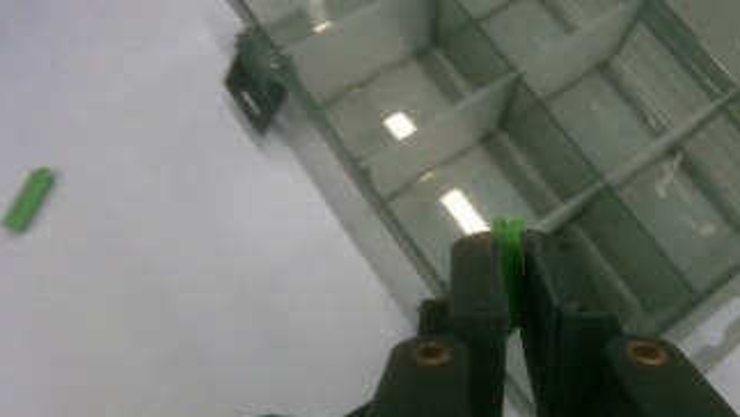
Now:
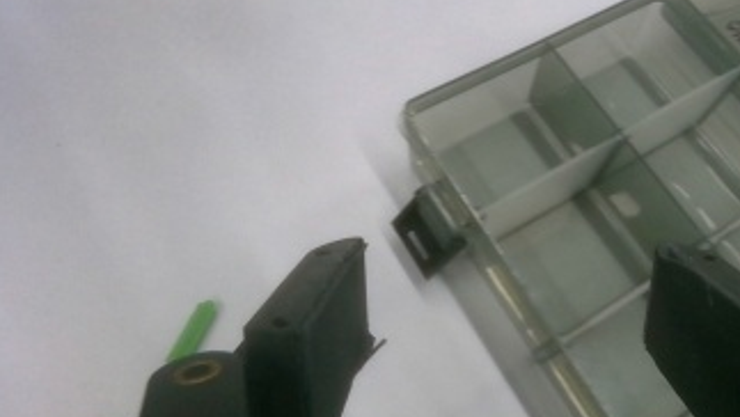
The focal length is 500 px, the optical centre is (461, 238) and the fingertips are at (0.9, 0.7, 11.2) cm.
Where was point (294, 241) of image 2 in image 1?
[133, 112]
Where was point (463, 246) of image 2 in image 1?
[284, 93]
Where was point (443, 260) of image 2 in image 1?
[271, 111]
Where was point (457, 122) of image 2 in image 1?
out of view
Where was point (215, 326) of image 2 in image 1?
[53, 192]
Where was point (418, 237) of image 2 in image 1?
[250, 95]
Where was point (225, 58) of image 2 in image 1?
out of view
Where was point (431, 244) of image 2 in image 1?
[258, 97]
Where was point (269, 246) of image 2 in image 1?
[107, 116]
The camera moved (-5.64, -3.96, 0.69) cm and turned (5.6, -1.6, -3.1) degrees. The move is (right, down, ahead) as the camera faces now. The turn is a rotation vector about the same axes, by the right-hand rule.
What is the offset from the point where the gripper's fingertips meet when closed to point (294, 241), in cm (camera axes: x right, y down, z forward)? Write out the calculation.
Match in image 1: (133, 112)
Lens distortion: small
With the camera's turn undone = (133, 112) rotated by (-5.6, 1.6, 3.1) degrees = (165, 148)
Parallax in x = 165 − 294 = -129 px
Pixels from centre = 165 − 461 = -296 px
Depth = (focal length × move right − pixels from centre × move ahead) / parallax = (500 × (-5.64) − (-296) × 0.69) / (-129) = (-2820 − (-204.24)) / (-129) = -2615.76 / (-129) = 20.3 cm
Right of the camera = (x − centre x) × depth / focal length = (294 − 461) × 20.3 / 500 = -6.8 cm
Down from the camera = (y − centre y) × depth / focal length = (241 − 238) × 20.3 / 500 = 0.1 cm
Offset = (right, down, depth) − fingertips = (-6.8, 0.1, 20.3) − (0.9, 0.7, 11.2) = (-7.7, -0.6, 9.1) cm
Between the fingers? no
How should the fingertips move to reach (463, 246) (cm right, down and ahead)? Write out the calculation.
Match in image 1: (284, 93)
Lens distortion: small
With the camera's turn undone = (284, 93) rotated by (-5.6, 1.6, 3.1) degrees = (310, 137)
Parallax in x = 310 − 463 = -153 px
Pixels from centre = 310 − 461 = -151 px
Depth = (focal length × move right − pixels from centre × move ahead) / parallax = (500 × (-5.64) − (-151) × 0.69) / (-153) = (-2820 − (-104.19)) / (-153) = -2715.81 / (-153) = 17.8 cm
Right of the camera = (x − centre x) × depth / focal length = (463 − 461) × 17.8 / 500 = 0.1 cm
Down from the camera = (y − centre y) × depth / focal length = (246 − 238) × 17.8 / 500 = 0.3 cm
Offset = (right, down, depth) − fingertips = (0.1, 0.3, 17.8) − (0.9, 0.7, 11.2) = (-0.8, -0.4, 6.6) cm
Between the fingers? no
